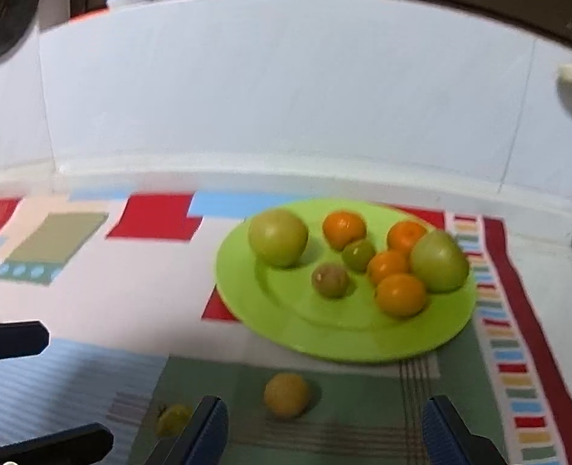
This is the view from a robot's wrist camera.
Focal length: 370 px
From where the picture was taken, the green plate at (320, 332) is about twenty-four centimetres away.
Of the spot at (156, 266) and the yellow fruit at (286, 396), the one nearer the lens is the yellow fruit at (286, 396).
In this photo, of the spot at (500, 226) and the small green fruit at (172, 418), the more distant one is the spot at (500, 226).
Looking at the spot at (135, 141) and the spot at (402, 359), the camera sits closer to the spot at (402, 359).
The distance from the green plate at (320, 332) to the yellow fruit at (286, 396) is six centimetres.
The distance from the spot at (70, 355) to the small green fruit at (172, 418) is twelve centimetres.
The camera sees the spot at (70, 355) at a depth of twenty-four centimetres.
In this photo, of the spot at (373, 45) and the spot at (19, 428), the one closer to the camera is the spot at (19, 428).
